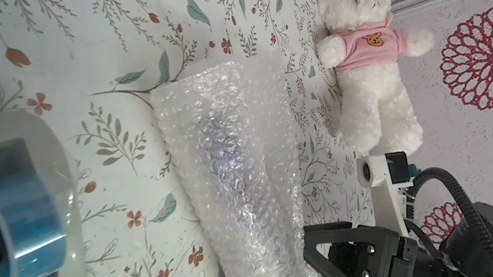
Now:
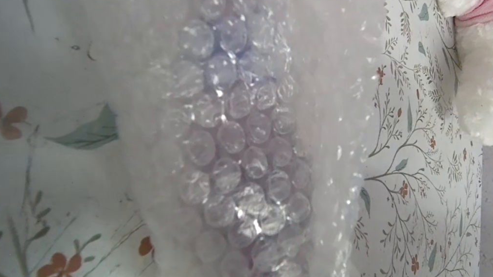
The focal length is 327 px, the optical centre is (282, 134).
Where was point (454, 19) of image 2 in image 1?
[333, 68]
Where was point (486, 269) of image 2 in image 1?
hidden
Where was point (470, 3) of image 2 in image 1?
[340, 59]
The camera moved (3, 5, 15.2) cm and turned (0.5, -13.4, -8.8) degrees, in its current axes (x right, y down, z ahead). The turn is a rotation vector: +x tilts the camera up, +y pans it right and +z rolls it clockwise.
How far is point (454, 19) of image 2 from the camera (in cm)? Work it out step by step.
In image 1: (333, 68)
Lens distortion: small, but non-square pixels can throw off triangulation
Estimated depth ≈ 41.2 cm
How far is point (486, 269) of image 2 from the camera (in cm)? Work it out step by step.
In image 1: hidden, so can't triangulate
Estimated depth ≈ 54.8 cm
